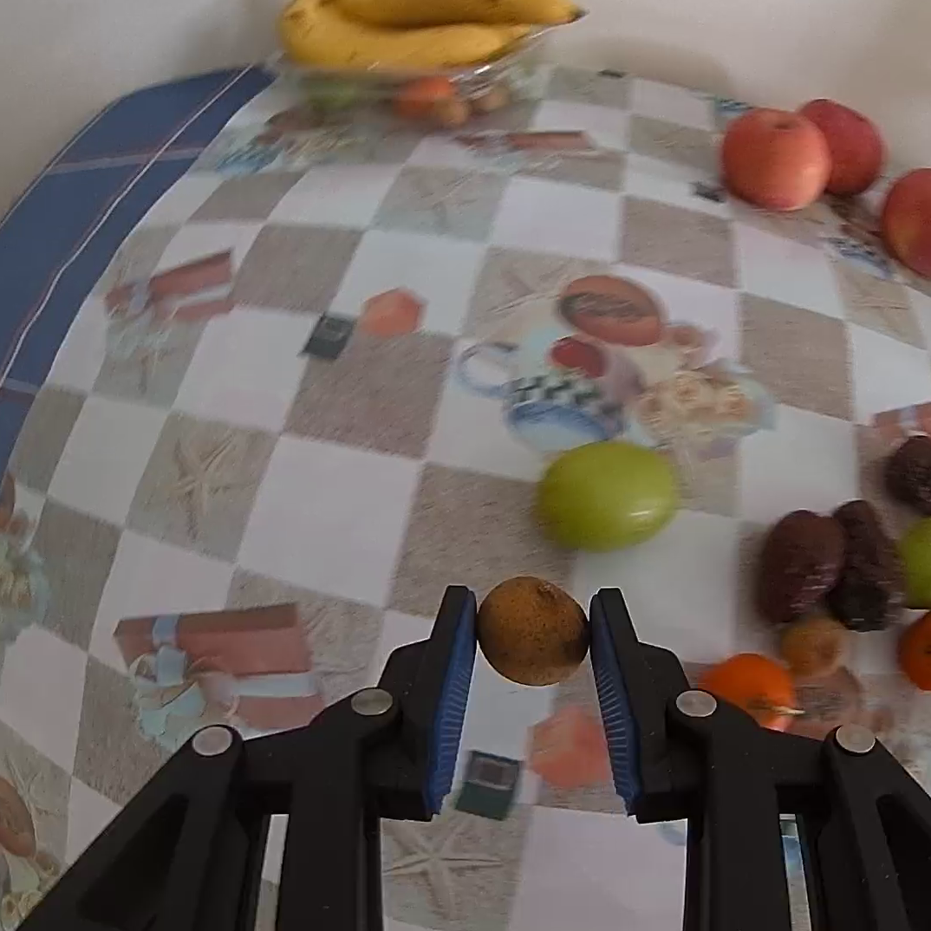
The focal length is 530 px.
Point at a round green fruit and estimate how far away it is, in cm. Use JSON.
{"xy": [606, 494], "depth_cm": 17.7}
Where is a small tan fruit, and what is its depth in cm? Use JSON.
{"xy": [534, 631], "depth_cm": 11.4}
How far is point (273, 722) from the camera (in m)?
0.167
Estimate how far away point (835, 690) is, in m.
0.184
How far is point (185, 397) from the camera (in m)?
0.219
